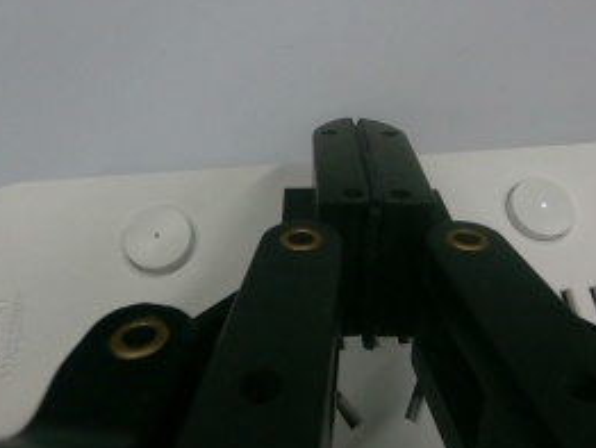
What's the round button at 158,237's width? (Unit: metres)
Answer: Around 0.014 meters
